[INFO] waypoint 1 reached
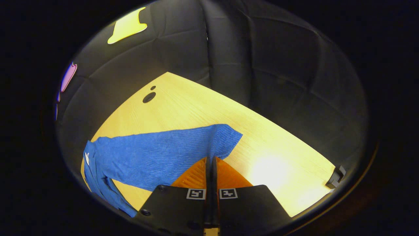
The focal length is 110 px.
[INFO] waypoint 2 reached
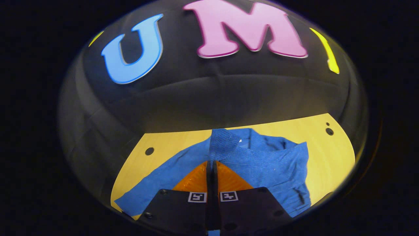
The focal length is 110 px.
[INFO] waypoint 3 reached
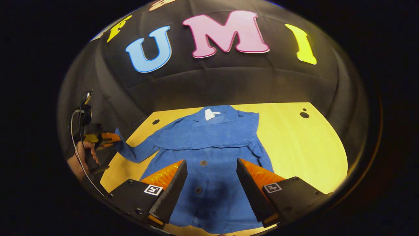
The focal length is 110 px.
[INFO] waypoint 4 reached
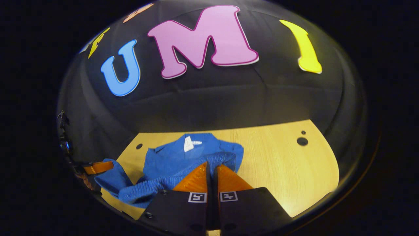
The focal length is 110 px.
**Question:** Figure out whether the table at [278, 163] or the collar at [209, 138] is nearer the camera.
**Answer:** The table, I think.

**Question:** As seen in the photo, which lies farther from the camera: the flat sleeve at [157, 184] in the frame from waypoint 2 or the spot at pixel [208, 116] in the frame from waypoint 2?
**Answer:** The spot at pixel [208, 116] in the frame from waypoint 2 is the farther one.

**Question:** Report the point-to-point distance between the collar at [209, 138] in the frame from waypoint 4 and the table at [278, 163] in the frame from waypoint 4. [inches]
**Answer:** About 12.3 inches, straight-line.

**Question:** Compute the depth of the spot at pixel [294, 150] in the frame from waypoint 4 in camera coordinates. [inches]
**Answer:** 10.7 inches.

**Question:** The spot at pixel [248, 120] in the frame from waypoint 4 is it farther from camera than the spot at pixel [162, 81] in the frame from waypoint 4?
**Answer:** Yes.

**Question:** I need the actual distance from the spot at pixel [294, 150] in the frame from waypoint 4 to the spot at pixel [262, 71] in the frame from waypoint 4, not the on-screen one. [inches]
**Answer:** Close to 13.3 inches.

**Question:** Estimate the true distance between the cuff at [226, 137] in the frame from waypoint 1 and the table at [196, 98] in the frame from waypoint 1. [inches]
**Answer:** Around 5.4 inches, point to point.

